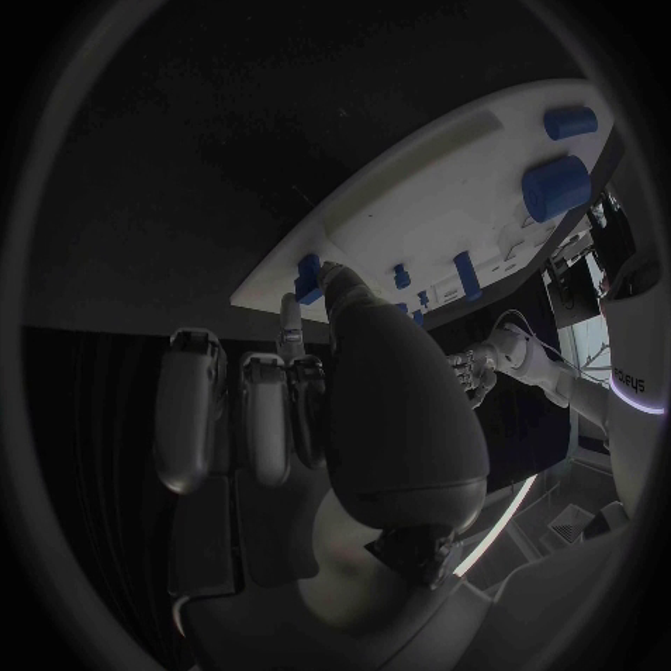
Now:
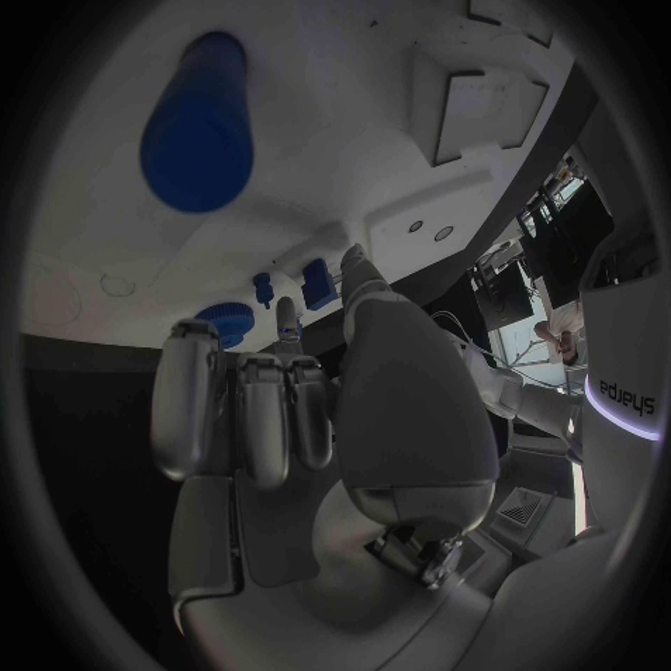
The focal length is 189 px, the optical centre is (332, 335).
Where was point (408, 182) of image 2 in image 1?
[493, 255]
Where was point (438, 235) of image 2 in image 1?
[506, 269]
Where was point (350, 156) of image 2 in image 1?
[475, 256]
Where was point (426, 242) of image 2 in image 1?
[500, 272]
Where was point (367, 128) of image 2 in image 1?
[482, 249]
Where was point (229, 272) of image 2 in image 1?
[414, 292]
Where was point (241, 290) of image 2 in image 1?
[411, 299]
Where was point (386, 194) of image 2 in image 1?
[483, 261]
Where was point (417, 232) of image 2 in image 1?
[495, 270]
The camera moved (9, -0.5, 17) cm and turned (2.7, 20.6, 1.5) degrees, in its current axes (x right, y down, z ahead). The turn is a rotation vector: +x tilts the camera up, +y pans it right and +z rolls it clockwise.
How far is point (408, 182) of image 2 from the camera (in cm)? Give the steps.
Match in image 1: (493, 255)
Lens distortion: too large to triangulate
Estimated depth ≈ 9.9 cm
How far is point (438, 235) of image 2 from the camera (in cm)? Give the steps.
Match in image 1: (506, 269)
Lens distortion: too large to triangulate
Estimated depth ≈ 16.3 cm
